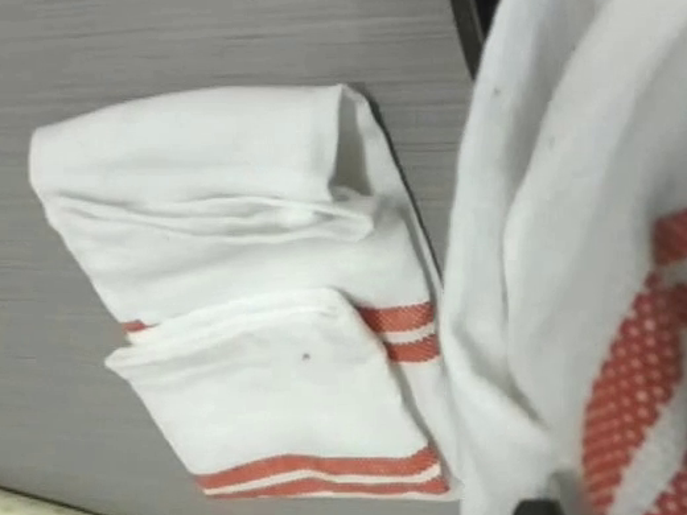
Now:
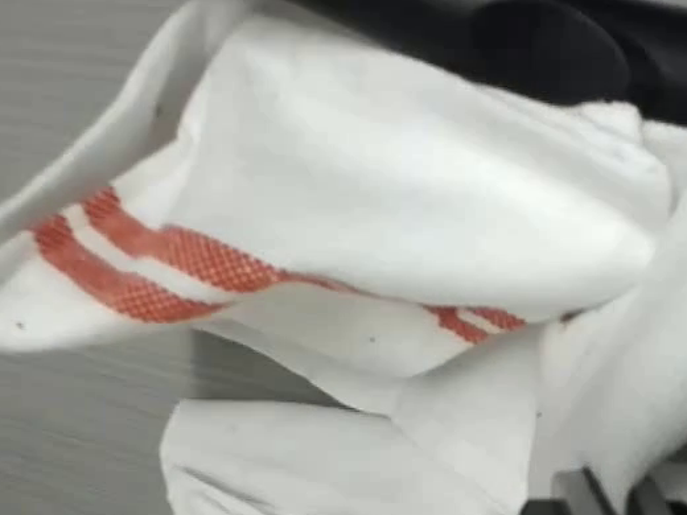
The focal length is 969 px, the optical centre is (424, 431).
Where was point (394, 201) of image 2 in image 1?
out of view
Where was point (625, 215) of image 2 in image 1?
out of view
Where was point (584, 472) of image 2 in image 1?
moved
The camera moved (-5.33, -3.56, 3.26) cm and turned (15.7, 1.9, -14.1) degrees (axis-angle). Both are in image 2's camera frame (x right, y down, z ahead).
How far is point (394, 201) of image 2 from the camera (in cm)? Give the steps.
Same point in image 1: out of view, so can't triangulate
Depth: about 19.8 cm
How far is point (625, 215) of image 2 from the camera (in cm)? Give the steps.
Same point in image 1: out of view, so can't triangulate
Depth: about 18.4 cm
